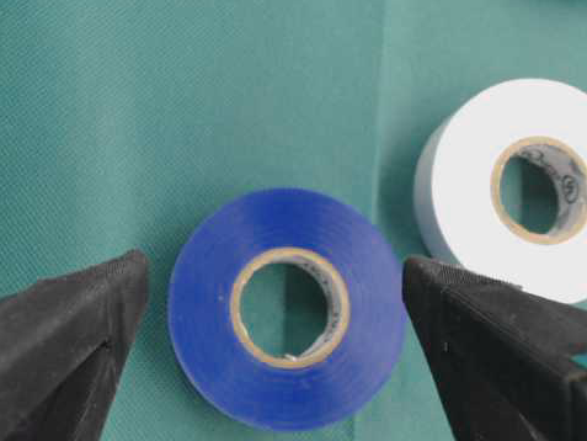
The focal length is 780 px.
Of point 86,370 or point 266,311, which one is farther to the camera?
point 266,311

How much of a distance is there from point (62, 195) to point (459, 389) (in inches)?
5.72

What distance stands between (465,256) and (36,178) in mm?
135

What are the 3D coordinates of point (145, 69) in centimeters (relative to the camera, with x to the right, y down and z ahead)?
(-4.8, -4.9, 25.3)

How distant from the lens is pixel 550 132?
25.8 centimetres

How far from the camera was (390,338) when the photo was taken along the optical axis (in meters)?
0.233

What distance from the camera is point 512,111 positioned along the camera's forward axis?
25.6 cm

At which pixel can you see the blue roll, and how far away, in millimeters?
(286, 308), 247 millimeters

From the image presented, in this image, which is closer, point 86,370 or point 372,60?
point 86,370

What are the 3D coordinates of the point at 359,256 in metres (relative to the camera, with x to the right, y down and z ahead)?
(0.020, 0.011, 0.236)

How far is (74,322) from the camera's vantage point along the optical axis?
125mm

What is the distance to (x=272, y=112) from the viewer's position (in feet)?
0.851

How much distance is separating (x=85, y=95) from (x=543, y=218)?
6.27 inches

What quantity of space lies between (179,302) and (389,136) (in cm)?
9.5

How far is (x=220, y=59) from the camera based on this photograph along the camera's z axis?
259mm

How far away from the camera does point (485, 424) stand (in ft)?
0.431

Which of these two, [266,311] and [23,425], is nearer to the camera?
[23,425]

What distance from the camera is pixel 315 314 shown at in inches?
9.78
